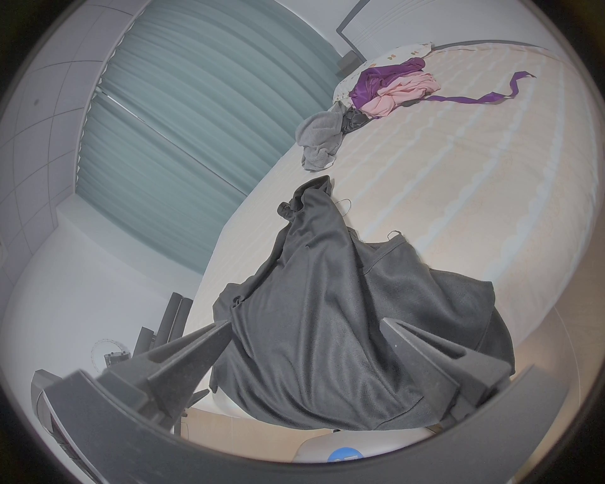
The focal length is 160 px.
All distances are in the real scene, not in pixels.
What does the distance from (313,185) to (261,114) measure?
1.41m

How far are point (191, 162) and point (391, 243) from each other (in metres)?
1.94

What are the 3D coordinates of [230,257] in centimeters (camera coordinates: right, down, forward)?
(-32.4, 6.9, 69.9)

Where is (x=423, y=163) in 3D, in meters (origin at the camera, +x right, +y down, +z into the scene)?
(0.187, -0.122, 0.200)

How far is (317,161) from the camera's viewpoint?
432 mm

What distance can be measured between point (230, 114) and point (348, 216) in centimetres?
164.5

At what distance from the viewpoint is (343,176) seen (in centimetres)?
34.8

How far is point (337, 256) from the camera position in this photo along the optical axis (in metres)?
0.23

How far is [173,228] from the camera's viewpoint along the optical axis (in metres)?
1.82

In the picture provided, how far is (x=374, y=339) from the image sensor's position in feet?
0.44

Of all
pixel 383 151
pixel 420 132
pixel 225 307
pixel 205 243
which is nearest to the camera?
pixel 420 132

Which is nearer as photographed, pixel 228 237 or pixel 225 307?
pixel 225 307

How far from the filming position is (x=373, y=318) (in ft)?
0.49

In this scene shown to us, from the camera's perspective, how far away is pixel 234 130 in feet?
4.25

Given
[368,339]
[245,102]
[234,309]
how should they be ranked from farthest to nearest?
[245,102]
[234,309]
[368,339]

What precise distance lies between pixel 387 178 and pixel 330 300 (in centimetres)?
21.5

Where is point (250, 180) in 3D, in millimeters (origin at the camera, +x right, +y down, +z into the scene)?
(-554, -657, 1635)

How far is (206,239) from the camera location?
2.01 metres

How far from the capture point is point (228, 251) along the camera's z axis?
0.80m

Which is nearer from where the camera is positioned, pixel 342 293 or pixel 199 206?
pixel 342 293

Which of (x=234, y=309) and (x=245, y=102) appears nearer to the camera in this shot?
(x=234, y=309)

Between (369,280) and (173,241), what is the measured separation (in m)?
2.58

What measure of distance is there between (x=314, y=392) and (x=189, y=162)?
1.99 m
